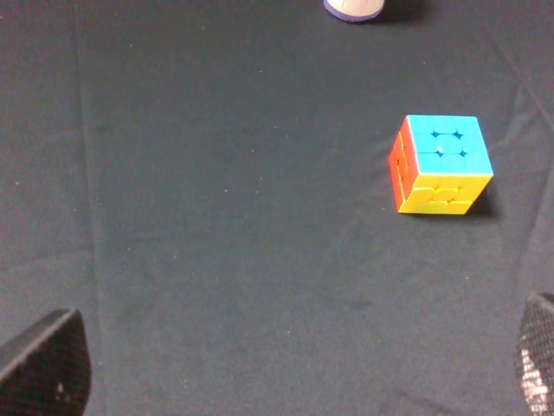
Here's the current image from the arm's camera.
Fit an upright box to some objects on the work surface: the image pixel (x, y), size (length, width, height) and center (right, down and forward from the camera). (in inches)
- colorful rubik's cube: [438, 164]; [2.3, 2.2, 2.2]; [4.8, -1.2, 16.2] in

